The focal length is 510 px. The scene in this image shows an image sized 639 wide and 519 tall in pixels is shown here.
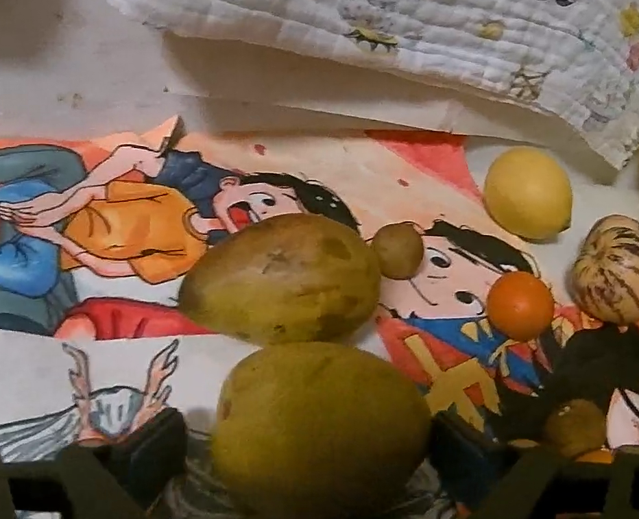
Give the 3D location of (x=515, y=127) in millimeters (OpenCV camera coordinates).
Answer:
(147, -101, 354)

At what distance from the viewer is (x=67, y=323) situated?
179mm

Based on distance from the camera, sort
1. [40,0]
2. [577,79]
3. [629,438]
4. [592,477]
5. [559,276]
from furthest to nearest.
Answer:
[577,79]
[559,276]
[40,0]
[629,438]
[592,477]

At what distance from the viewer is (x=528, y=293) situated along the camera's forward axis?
0.22 meters

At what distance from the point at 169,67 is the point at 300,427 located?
204 mm

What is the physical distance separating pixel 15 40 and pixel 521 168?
306 millimetres

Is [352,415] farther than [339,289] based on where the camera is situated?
No

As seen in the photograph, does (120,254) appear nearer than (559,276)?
Yes

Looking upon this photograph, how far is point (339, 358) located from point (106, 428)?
0.08 metres

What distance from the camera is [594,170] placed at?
0.41m

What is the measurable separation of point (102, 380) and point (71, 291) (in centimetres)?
4.8

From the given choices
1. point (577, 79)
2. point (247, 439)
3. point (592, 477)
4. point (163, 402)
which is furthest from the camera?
point (577, 79)

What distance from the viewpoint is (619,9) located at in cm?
28.5

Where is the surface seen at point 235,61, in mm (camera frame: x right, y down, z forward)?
(-44, -105, 252)

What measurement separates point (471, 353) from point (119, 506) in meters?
0.18

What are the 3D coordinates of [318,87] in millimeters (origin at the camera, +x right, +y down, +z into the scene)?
(0, -99, 281)

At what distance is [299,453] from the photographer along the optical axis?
118 millimetres

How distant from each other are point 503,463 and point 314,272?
8.8 centimetres

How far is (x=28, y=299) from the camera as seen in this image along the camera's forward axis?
0.592 ft

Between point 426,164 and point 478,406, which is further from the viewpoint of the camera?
point 426,164

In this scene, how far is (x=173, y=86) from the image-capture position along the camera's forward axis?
246mm

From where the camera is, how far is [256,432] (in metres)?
0.12

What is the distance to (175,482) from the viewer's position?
0.14 metres
